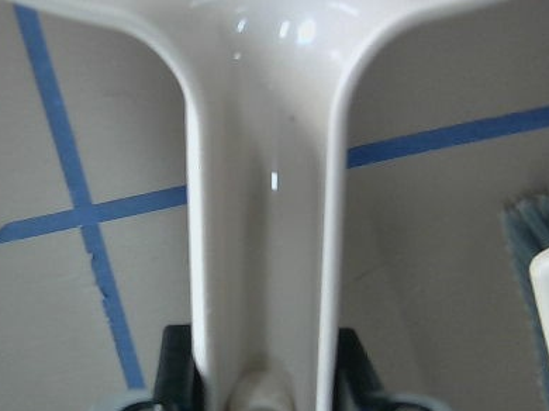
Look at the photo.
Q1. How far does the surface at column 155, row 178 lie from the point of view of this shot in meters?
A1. 0.307

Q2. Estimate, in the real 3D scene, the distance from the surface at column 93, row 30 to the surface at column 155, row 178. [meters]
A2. 0.073

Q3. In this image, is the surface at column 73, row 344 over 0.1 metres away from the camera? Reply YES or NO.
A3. YES.

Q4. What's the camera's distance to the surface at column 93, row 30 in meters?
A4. 0.284

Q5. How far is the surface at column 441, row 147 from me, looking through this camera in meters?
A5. 0.313

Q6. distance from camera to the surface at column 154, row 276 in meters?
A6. 0.319

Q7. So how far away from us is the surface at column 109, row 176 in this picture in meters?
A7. 0.305

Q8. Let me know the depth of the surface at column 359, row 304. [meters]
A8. 0.329

